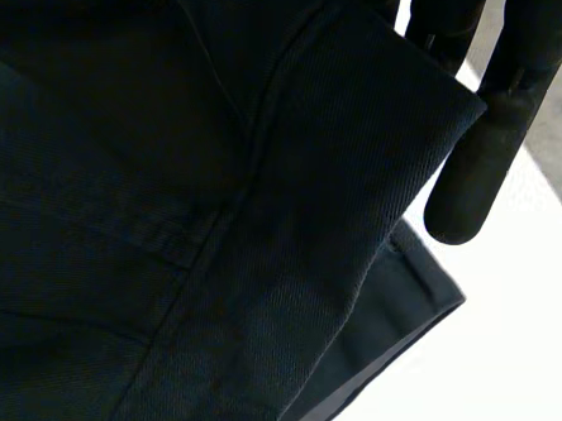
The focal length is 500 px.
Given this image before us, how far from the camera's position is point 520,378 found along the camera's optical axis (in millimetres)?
372

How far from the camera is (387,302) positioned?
0.233 m

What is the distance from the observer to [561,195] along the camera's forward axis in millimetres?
617

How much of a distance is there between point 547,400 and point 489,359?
70 millimetres

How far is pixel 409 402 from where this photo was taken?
0.294m

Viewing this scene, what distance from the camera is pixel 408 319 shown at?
23.1 cm

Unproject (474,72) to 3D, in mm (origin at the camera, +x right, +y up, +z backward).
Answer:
(254, 181, -651)

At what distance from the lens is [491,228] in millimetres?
465

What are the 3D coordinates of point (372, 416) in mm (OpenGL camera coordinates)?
(51, -116, -273)

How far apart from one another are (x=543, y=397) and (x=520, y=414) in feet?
0.134

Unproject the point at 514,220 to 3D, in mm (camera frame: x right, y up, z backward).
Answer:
(241, -10, -504)

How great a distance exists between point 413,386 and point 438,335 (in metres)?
0.052

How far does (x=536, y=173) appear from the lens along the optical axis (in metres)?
0.612

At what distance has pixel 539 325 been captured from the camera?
1.406 feet

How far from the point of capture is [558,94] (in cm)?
59.3
